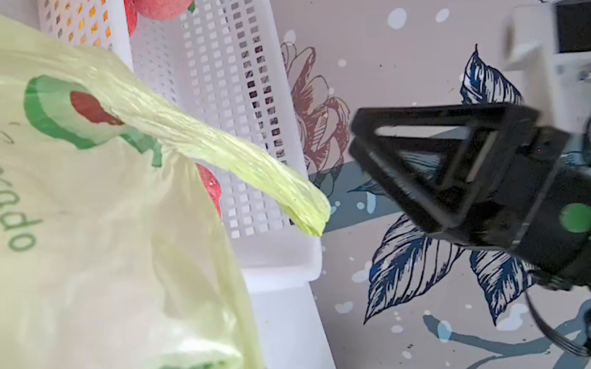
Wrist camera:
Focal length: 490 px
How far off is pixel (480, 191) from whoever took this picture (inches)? Estimated at 11.6 in.
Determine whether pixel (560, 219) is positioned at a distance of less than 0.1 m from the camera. No.
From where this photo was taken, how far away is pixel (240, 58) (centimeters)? Depth: 51.6 cm.
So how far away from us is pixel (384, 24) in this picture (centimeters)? Depth: 72.6 cm.
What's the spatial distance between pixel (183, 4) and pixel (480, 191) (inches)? It's about 12.2 in.
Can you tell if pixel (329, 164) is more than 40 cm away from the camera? Yes.
